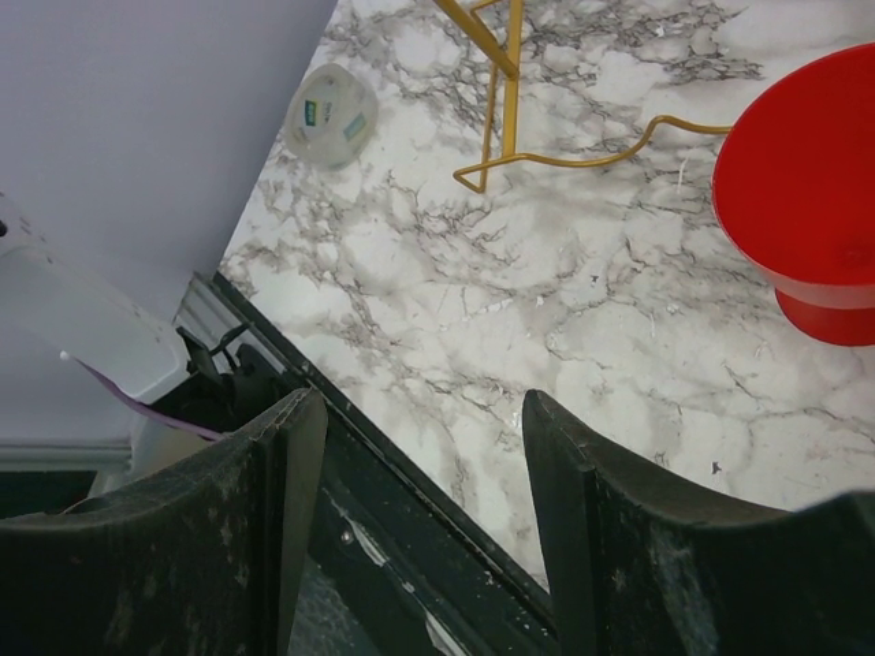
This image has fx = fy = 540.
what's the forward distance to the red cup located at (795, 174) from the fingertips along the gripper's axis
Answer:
0.108 m
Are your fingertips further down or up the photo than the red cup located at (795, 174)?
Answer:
down
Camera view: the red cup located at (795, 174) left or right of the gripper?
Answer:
right
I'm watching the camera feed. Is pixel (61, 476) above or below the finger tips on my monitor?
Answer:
below
